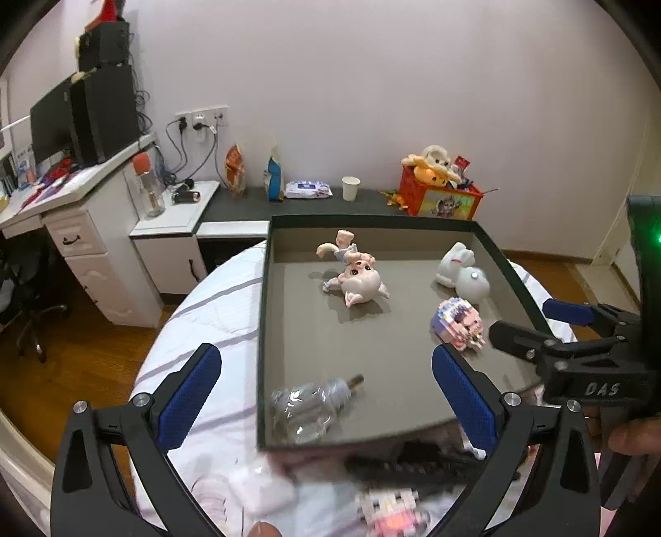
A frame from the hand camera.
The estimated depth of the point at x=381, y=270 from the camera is 0.31 meters.
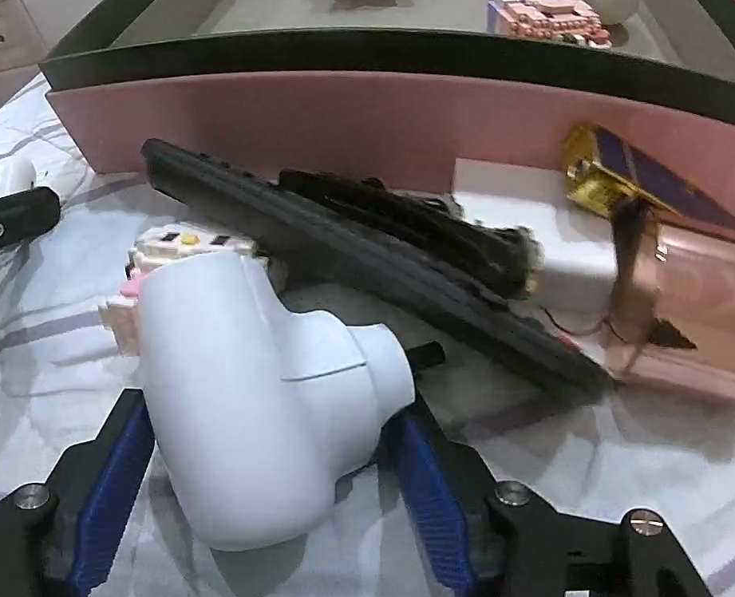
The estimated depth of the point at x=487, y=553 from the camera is 0.07 meters.
